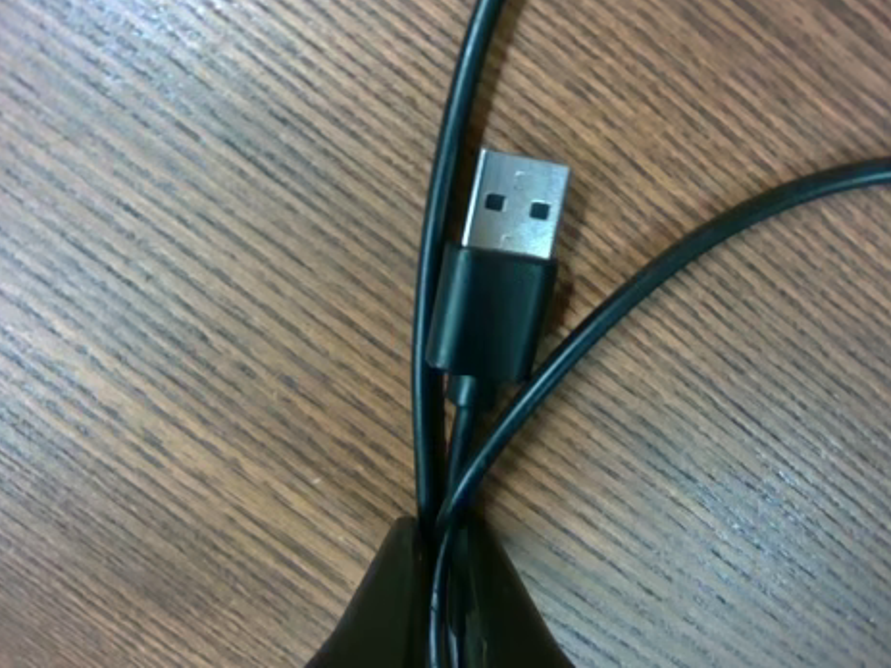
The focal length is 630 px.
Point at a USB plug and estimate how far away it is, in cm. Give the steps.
Location: (497, 274)
Edge pixels: (477, 378), (522, 156)
Apparent size = sqrt((522 - 477)^2 + (378 - 156)^2) = 227 px
Physical size ≈ 3.1 cm
Depth = focal length * physical size / apparent size = 630 * 3.1 / 227 = 8.6 cm
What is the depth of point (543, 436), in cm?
9.4
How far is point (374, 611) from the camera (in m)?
0.065
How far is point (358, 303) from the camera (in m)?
0.092
